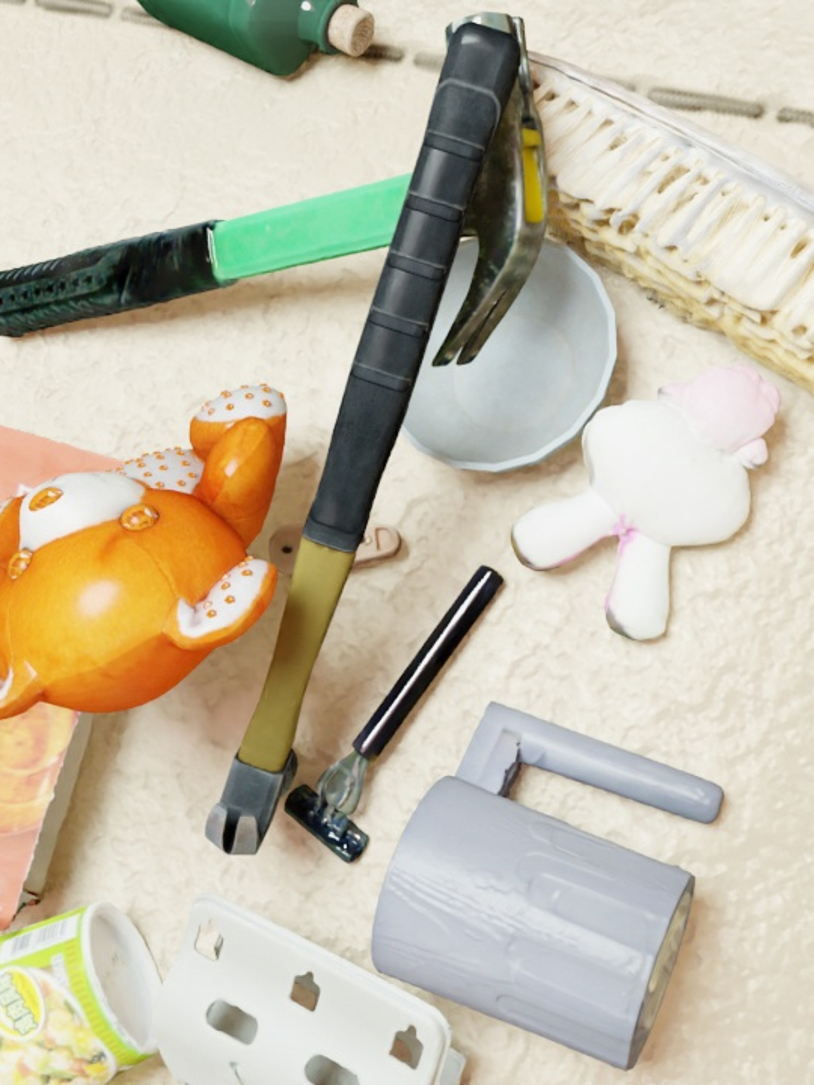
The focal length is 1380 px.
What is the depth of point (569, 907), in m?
0.507
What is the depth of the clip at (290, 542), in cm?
63.5
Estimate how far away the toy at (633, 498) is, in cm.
56.8
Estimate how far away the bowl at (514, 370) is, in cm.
60.7
